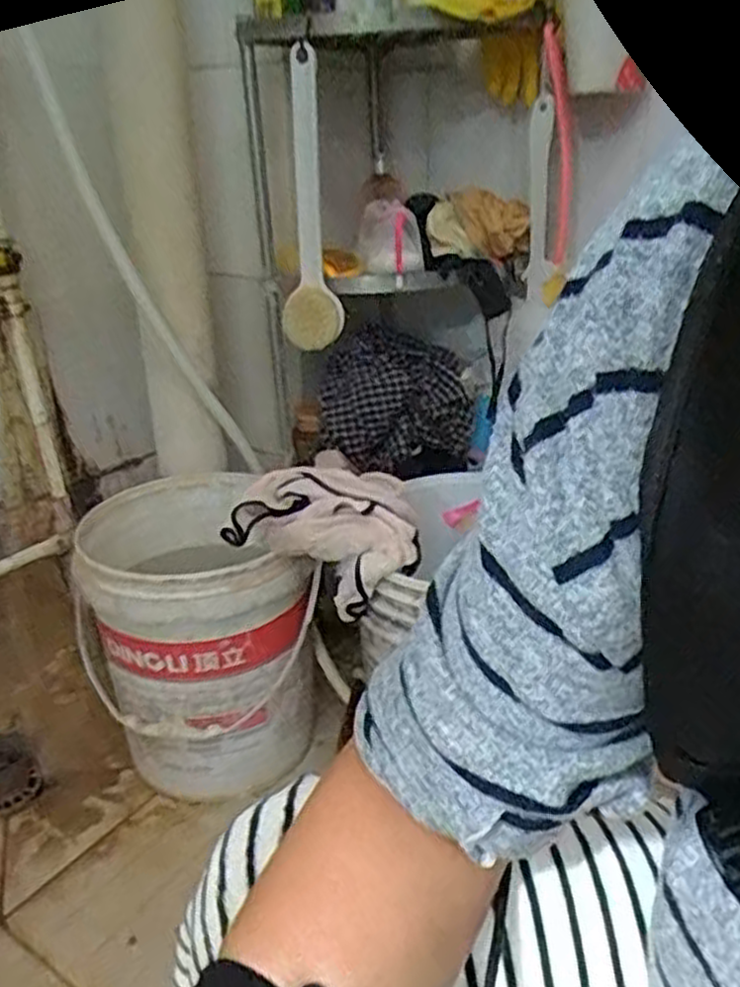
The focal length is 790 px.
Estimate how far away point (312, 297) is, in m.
1.004
